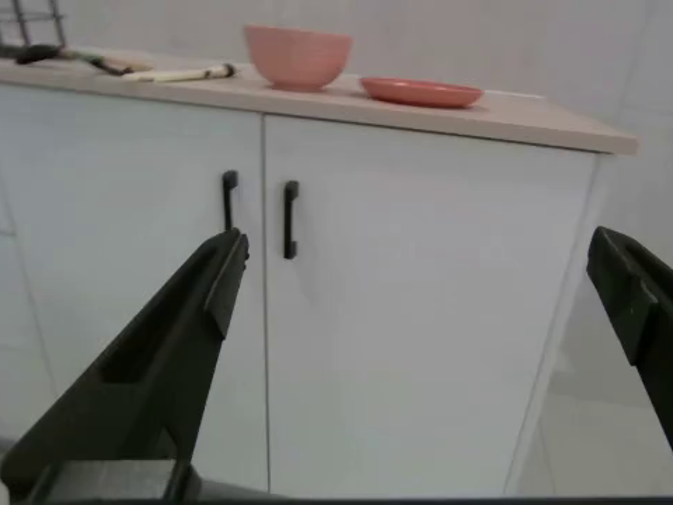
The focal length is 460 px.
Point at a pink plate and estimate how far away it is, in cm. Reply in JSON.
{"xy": [425, 93], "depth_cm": 55.8}
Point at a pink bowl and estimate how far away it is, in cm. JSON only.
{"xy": [297, 56], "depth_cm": 57.3}
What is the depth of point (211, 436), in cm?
76.8
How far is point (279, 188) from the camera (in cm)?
57.9
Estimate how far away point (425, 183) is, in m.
0.547
